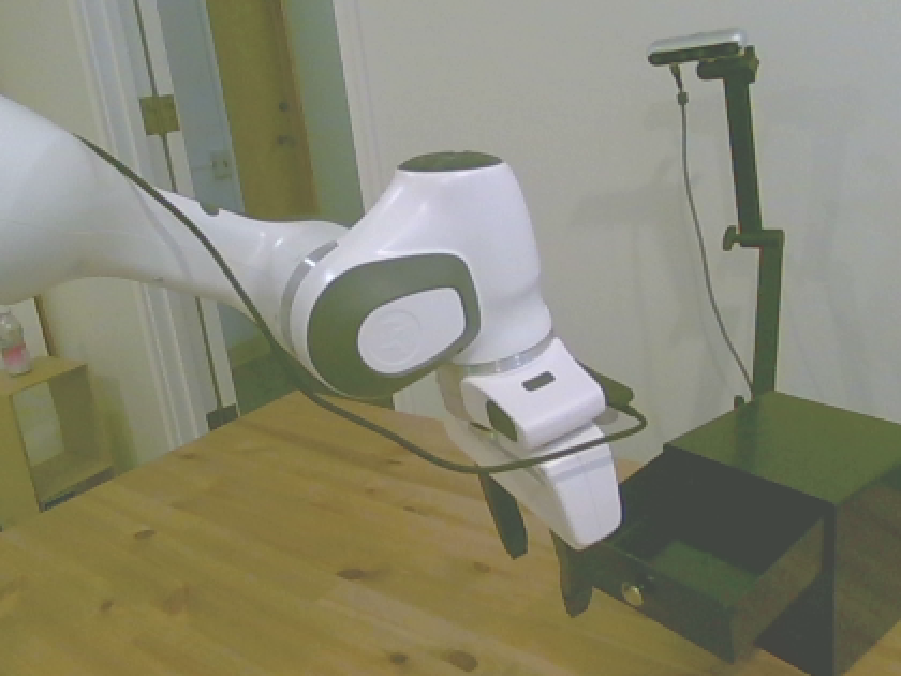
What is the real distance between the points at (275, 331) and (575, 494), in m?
0.220
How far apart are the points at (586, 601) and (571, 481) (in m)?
0.148
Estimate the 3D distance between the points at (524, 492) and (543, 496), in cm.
3.1
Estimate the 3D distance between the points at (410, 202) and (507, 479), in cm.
22.7
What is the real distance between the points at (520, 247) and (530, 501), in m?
0.182
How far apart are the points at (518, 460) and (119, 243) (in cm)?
29.9
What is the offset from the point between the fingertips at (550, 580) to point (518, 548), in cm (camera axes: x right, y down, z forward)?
-2.2, -1.6, 3.1
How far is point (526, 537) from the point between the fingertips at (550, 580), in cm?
4.3
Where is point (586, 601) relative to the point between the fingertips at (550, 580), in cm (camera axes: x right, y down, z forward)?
2.0, 0.1, -4.5
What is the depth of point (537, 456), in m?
0.533
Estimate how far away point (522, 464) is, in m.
0.584
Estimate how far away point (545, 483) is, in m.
0.558
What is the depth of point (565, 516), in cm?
53.9
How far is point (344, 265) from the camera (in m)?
0.501
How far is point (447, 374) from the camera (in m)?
0.576
